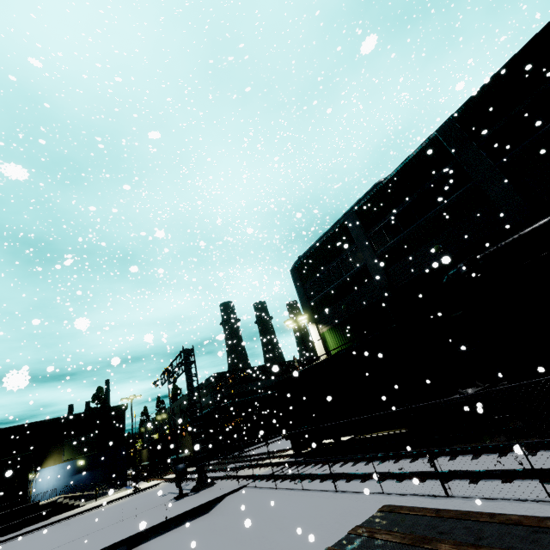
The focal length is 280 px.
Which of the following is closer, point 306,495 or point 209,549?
point 209,549

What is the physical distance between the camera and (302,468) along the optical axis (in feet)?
48.2

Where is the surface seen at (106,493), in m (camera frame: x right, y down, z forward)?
(-21.34, 27.64, 34.75)

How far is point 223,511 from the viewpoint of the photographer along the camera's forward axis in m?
12.5

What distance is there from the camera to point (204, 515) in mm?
13438

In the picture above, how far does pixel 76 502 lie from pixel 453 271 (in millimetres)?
44879

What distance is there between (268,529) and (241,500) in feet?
15.5

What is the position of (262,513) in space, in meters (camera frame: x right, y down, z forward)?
(-0.46, 8.81, 10.16)

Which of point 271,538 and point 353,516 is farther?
point 271,538

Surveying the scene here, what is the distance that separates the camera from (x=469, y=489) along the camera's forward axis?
263 inches

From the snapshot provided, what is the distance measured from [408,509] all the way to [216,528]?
1071 cm

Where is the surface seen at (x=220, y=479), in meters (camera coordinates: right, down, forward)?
(-3.79, 14.18, 19.11)

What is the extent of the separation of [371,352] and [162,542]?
12.1 meters

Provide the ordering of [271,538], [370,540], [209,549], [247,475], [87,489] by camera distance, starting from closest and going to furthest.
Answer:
[370,540] < [271,538] < [209,549] < [247,475] < [87,489]

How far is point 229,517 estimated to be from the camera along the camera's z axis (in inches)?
441

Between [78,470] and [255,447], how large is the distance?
24229mm

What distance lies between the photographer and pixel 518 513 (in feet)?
17.6

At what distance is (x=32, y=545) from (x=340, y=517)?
75.7 feet

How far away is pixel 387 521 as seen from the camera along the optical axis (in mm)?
3660

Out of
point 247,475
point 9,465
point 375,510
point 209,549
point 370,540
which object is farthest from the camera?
point 9,465

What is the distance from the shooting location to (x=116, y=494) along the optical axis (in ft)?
100

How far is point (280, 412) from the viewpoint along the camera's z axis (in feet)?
146

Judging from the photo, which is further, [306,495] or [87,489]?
[87,489]
